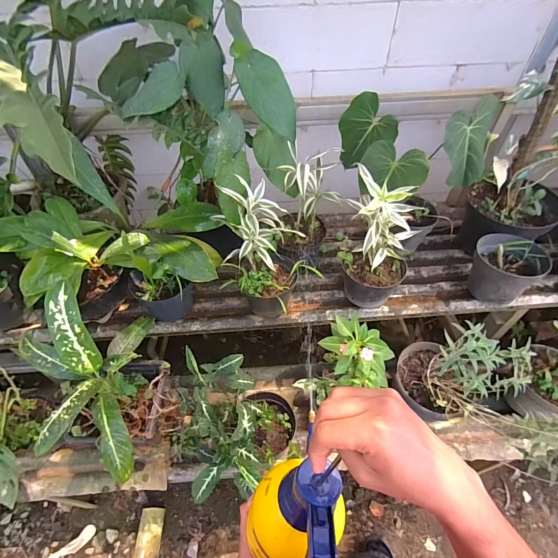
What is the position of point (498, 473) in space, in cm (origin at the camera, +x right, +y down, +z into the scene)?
(96.3, 85.8, 133.6)

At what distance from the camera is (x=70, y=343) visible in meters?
0.73

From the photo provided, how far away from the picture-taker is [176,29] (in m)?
0.79

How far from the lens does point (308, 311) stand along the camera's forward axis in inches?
38.29

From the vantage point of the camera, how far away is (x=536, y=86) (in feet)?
2.74

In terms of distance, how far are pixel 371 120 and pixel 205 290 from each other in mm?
693

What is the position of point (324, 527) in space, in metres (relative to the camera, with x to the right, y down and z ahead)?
(0.049, 0.268, 0.324)

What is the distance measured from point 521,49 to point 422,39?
42.2 cm

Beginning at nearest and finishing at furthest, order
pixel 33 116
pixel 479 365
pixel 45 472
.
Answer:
pixel 33 116, pixel 479 365, pixel 45 472

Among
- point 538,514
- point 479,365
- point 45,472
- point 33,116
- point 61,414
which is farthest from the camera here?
point 538,514

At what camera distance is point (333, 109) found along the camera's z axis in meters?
1.06

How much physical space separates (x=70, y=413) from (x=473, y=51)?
6.166ft

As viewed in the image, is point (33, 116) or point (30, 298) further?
point (30, 298)

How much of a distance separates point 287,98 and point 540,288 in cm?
98.6

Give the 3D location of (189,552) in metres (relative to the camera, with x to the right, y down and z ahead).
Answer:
(-0.351, 1.077, 1.183)

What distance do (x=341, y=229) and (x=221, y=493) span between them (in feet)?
4.06

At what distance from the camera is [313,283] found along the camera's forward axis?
3.426 feet

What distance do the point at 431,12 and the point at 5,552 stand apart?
8.822ft

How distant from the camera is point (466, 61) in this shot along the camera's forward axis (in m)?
1.41

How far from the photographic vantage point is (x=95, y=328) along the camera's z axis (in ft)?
3.15

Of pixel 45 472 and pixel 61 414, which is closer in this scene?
pixel 61 414

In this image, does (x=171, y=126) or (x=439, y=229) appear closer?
(x=171, y=126)

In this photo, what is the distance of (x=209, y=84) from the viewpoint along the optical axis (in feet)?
2.78
